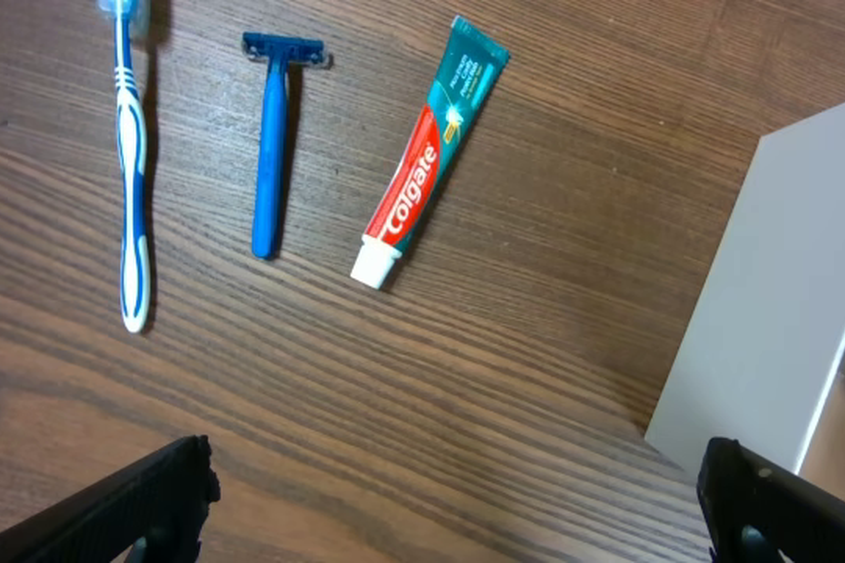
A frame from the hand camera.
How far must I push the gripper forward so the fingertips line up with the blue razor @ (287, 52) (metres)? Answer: 0.208 m.
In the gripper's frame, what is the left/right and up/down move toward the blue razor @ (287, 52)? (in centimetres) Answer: Left by 8.6 cm / up by 6.5 cm.
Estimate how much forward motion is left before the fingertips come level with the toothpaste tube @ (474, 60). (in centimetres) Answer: 21.3 cm.
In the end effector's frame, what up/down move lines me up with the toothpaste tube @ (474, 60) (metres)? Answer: Up by 0.060 m.
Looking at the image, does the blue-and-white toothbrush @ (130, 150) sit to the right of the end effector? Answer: No.
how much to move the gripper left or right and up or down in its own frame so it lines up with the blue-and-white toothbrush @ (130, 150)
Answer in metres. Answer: Left by 0.163 m / up by 0.021 m.
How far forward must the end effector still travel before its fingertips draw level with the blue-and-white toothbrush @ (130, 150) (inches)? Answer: 7.2 in.
